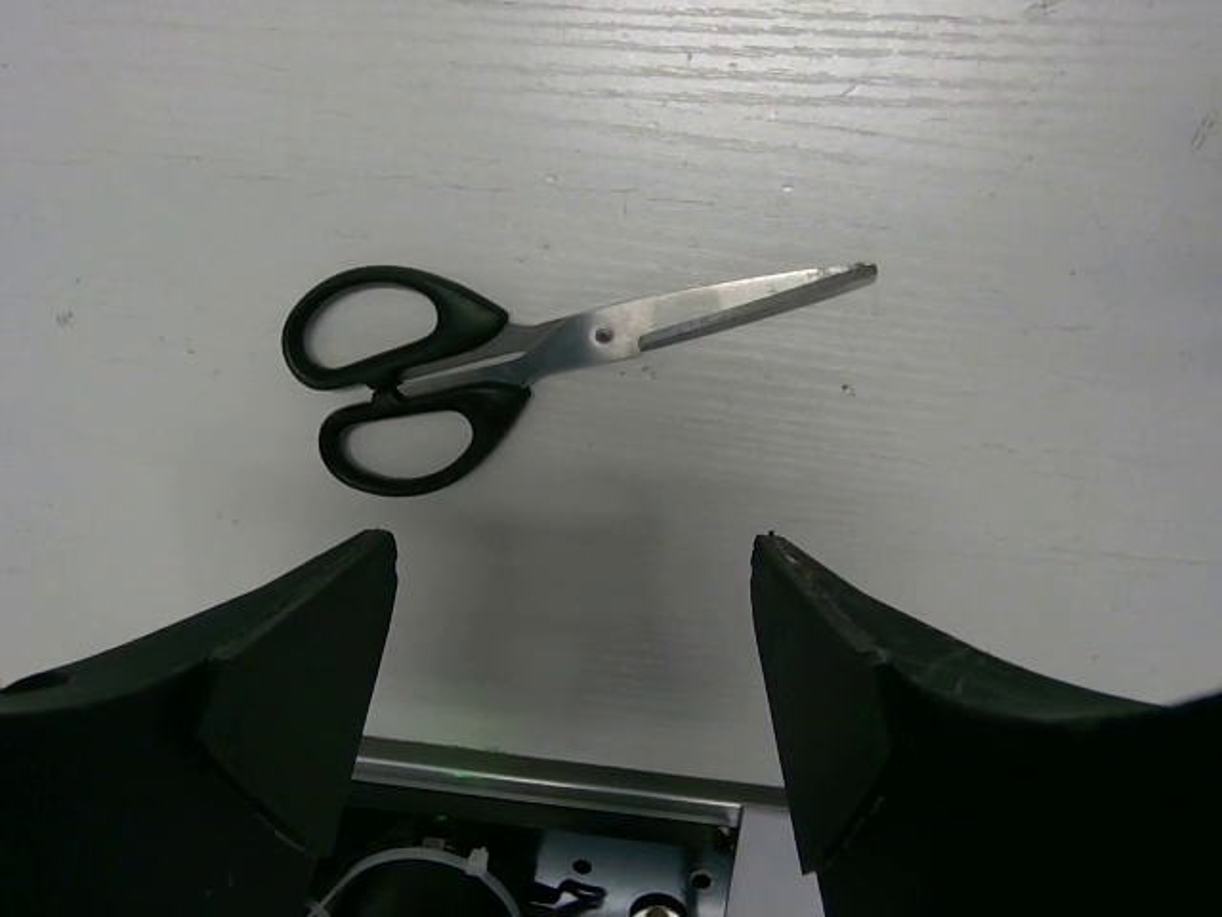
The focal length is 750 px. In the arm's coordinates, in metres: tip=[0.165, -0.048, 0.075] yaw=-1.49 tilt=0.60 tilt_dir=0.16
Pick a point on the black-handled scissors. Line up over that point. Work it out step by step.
Black-handled scissors: at (417, 377)
Where the gripper would land: (593, 457)
Error right in the picture: about -0.048 m
Error up in the picture: about 0.024 m
Picture right, in the arm's axes = (cos(yaw), sin(yaw)) = (cos(-1.49), sin(-1.49)) = (0.081, -0.997)
Picture up, in the arm's axes = (-sin(yaw), cos(yaw)) = (0.997, 0.081)
Move = error right * picture right + error up * picture up = -0.048 * (0.081, -0.997) + 0.024 * (0.997, 0.081) = (0.020, 0.050) m
New position = tip + move = (0.165, -0.048) + (0.020, 0.050) = (0.185, 0.002) m
Length of the move = sqrt(0.020^2 + 0.050^2) = 0.054 m
Lined up to begin with (within 0.02 m)? 0.054 >= 0.02, so no
